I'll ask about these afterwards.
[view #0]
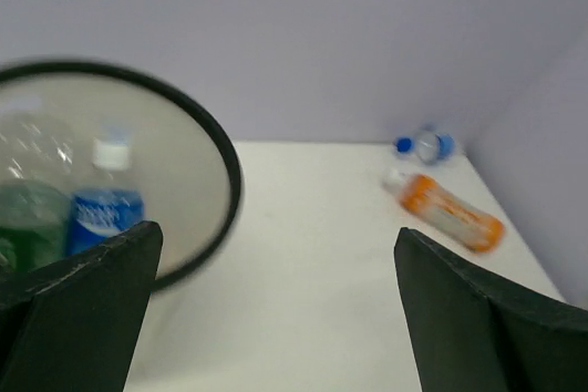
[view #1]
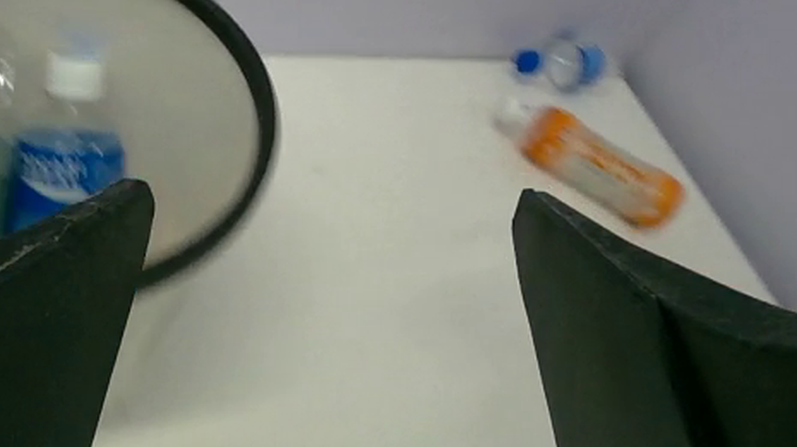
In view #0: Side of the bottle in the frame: left.
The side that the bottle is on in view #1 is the left.
